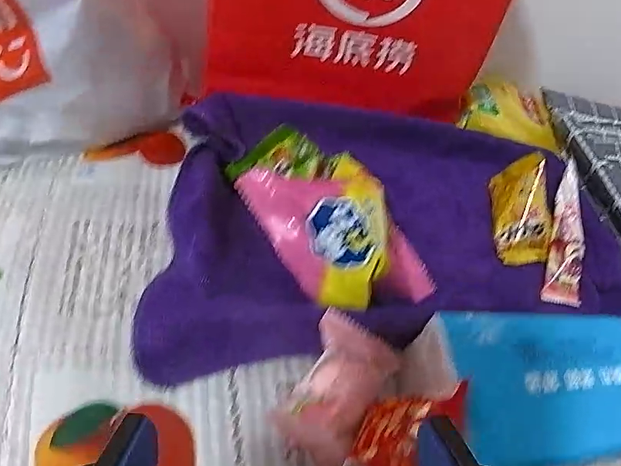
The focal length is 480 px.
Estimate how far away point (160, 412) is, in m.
0.232
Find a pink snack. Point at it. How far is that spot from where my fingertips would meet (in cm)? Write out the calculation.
Where the fingertips would meet: pixel (285, 423), depth: about 13.1 cm
Pink snack: pixel (318, 420), depth: about 21.5 cm
Forward = object depth - fingertip depth = 21.5 - 13.1 = 8.4 cm
Right of the fingertips: about 1.5 cm
Down from the fingertips: about 2.1 cm
Total distance = sqrt(forward^2 + right^2 + down^2) = sqrt(8.4^2 + 1.5^2 + 2.1^2) = 8.8 cm
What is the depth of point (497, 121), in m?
0.401
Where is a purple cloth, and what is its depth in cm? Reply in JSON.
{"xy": [224, 305], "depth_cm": 23.3}
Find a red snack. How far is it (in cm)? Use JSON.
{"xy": [383, 451], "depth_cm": 19.9}
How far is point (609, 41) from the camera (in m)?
0.430
